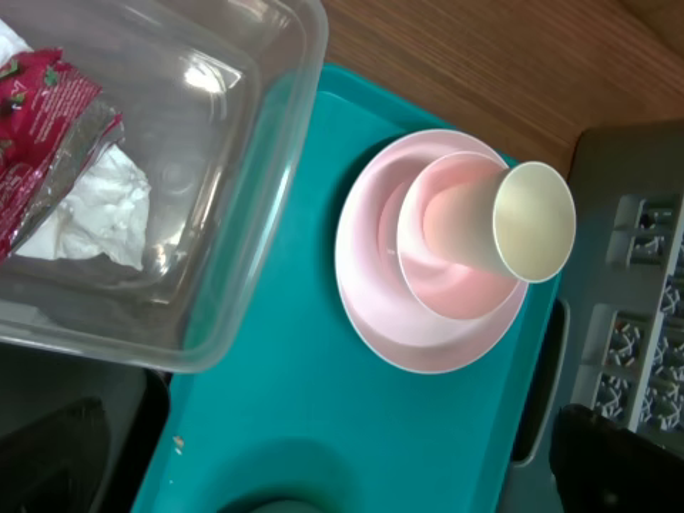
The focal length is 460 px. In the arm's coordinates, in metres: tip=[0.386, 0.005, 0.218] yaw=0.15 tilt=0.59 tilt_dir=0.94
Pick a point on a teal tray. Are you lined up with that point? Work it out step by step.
Teal tray: pixel (322, 428)
Spot straight below the gripper: (211, 317)
Offset right in the image ≈ 0.101 m
Offset up in the image ≈ -0.107 m
Image right, in the arm's axes = (cos(yaw), sin(yaw)) = (cos(0.15), sin(0.15)) = (0.989, 0.149)
Image up, in the arm's axes = (-sin(yaw), cos(yaw)) = (-0.149, 0.989)
Move = offset right × image right + offset up × image up = 0.101 × (0.989, 0.149) + (-0.107) × (-0.149, 0.989) = (0.116, -0.091) m
Goal = tip + move = (0.386, 0.005) + (0.116, -0.091) = (0.502, -0.086) m
Distance to move = √(0.116² + (-0.091)²) = 0.147 m
Lined up (within 0.02 m)? 0.147 ≥ 0.02, so no
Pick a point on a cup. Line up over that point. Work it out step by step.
Cup: pixel (499, 218)
Spot straight below the gripper: (211, 317)
Offset right in the image ≈ 0.176 m
Offset up in the image ≈ 0.050 m
Image right, in the arm's axes = (cos(yaw), sin(yaw)) = (cos(0.15), sin(0.15)) = (0.989, 0.149)
Image up, in the arm's axes = (-sin(yaw), cos(yaw)) = (-0.149, 0.989)
Move = offset right × image right + offset up × image up = 0.176 × (0.989, 0.149) + 0.050 × (-0.149, 0.989) = (0.167, 0.076) m
Goal = tip + move = (0.386, 0.005) + (0.167, 0.076) = (0.553, 0.081) m
Distance to move = √(0.167² + 0.076²) = 0.183 m
Lined up before the move (within 0.02 m)? 0.183 ≥ 0.02, so no
